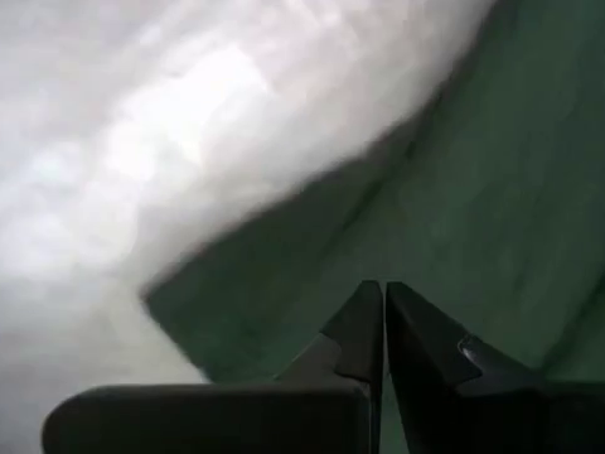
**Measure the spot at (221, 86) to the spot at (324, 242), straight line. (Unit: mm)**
80

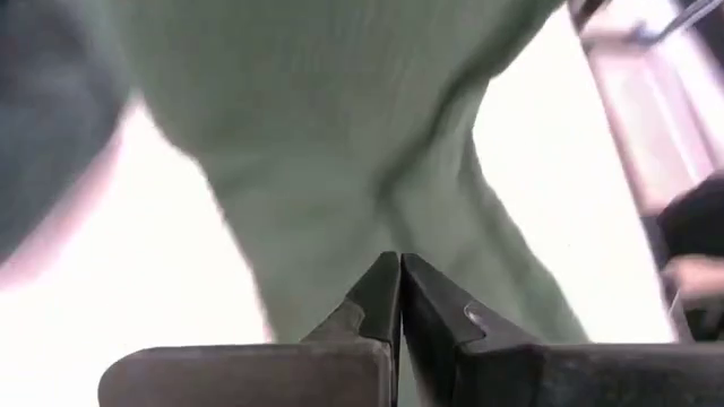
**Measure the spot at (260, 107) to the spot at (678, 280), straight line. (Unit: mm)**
308

